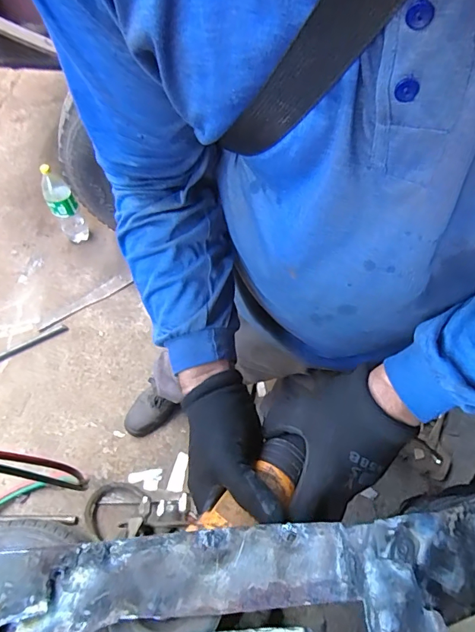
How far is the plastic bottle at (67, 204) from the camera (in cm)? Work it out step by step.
Edges: (41, 165), (83, 242)
Physical size ≈ 35.0 cm
Size in pixels = sqrt((83 - 41)^2 + (242 - 165)^2) = 88 px
Focal length ≈ 410 px
Distance = focal length * physical size / size in pixels = 410 * 35.0 / 88 = 163.1 cm
